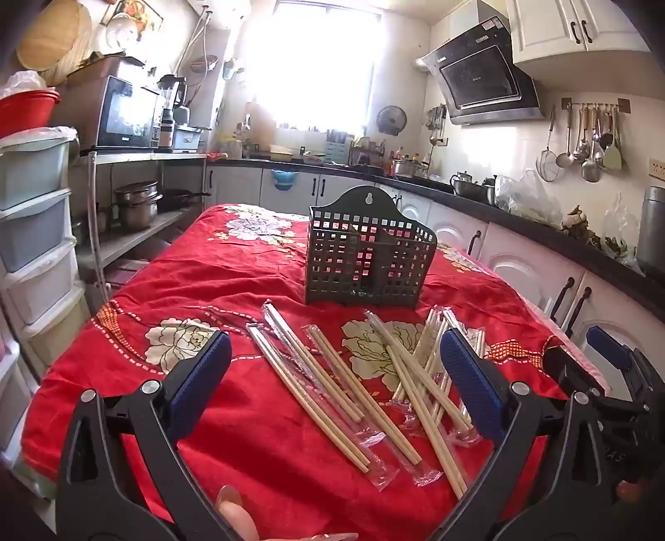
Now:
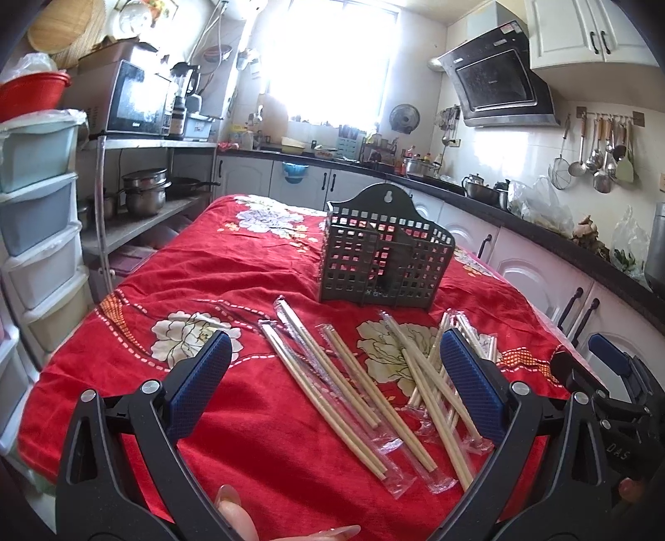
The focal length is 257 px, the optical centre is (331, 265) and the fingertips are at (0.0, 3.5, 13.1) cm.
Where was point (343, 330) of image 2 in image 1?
[328, 330]
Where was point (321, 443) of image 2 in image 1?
[305, 437]
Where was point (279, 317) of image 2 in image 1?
[266, 319]
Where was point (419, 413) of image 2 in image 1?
[403, 407]
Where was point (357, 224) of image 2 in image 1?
[339, 226]
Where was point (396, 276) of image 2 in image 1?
[380, 276]
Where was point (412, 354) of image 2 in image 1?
[396, 351]
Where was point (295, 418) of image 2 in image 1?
[280, 413]
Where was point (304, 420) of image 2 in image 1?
[289, 415]
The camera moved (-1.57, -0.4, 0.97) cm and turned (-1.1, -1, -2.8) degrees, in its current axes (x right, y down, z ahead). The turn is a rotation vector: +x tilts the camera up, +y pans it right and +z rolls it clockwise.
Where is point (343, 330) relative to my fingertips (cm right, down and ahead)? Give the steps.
Same point in image 1: (328, 330)
Lens distortion: small
With the camera's turn undone = (328, 330) rotated by (1.1, 1, 2.8) degrees = (329, 325)
Shift in x = 329 - 343 = -14 px
Pixels from centre = 329 - 331 = -2 px
Depth = (focal length · move right - pixels from centre · move ahead) / shift = (257 · (-1.57) - (-2) · 0.97) / (-14) = (-403.49 - (-1.94)) / (-14) = -401.55 / (-14) = 28.7 cm
Right of the camera ≈ 1.3 cm
Down from the camera ≈ 7.4 cm
From the fingertips = (right, down, depth) - fingertips = (1.3, 7.4, 28.7) - (0.0, 3.5, 13.1) = (1.3, 3.9, 15.6) cm
Would the fingertips close on that exact spot? no
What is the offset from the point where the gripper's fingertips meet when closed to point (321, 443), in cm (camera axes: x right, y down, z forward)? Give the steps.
Same point in image 1: (305, 437)
Lens distortion: too large to triangulate
Estimated depth ≈ 14.8 cm
Right of the camera ≈ -0.7 cm
Down from the camera ≈ 12.4 cm
From the fingertips = (right, down, depth) - fingertips = (-0.7, 12.4, 14.8) - (0.0, 3.5, 13.1) = (-0.7, 8.9, 1.7) cm
Would the fingertips close on that exact spot? no
